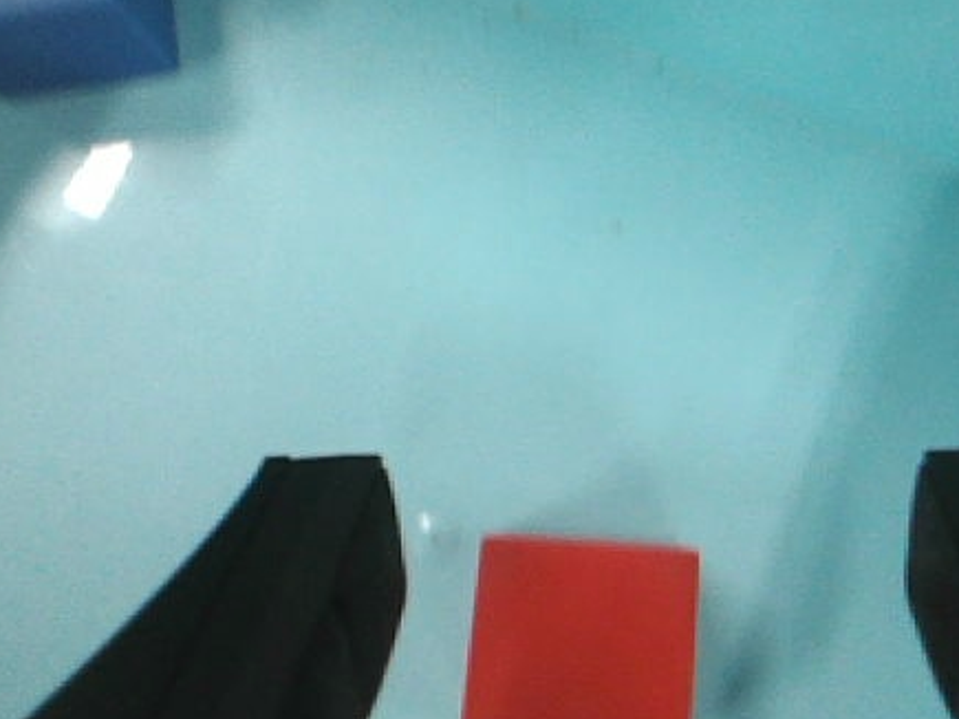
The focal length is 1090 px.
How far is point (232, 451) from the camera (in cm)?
21.5
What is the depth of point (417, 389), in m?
0.220
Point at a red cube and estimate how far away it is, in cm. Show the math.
Location: (583, 642)
Edge pixels: (471, 651), (693, 668)
Span in pixels = √((693 - 471)² + (668 - 651)²) = 223 px
Physical span ≈ 3.5 cm
Depth = focal length × physical span / span in pixels = 1090 × 3.5 / 223 = 17.1 cm
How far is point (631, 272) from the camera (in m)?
0.229
